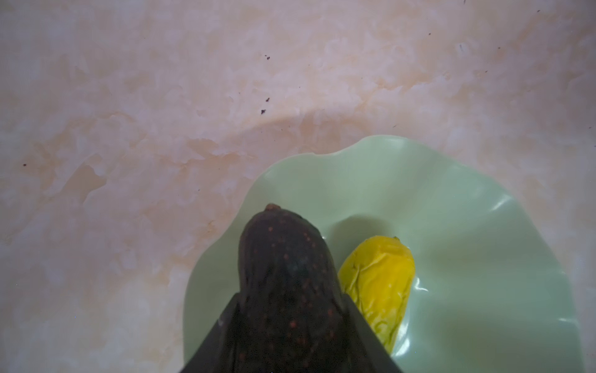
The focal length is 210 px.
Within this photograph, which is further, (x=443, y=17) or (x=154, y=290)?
(x=443, y=17)

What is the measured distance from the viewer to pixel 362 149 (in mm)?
129

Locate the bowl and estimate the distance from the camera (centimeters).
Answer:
(467, 226), 14.2 centimeters

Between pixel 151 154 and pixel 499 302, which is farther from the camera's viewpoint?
pixel 151 154

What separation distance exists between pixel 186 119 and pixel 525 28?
33.9 cm

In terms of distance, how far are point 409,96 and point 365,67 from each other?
49mm

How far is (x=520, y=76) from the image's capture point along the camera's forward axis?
7.77 inches

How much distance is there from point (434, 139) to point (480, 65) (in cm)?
8.4

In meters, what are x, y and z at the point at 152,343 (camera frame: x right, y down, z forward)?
(-0.116, 0.124, 0.175)

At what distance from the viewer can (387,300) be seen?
13.0 centimetres

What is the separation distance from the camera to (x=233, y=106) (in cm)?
19.9

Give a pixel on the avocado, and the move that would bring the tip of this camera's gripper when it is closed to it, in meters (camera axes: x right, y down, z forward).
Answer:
(283, 274), offset (-0.002, -0.023, -0.024)

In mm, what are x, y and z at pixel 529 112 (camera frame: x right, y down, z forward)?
(221, -64, 193)

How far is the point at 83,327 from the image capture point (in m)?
0.177

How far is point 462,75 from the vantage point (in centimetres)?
19.9

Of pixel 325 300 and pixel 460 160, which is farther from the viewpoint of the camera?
pixel 460 160

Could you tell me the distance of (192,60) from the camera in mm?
205

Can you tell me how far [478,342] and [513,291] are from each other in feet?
0.141

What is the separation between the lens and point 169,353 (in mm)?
174
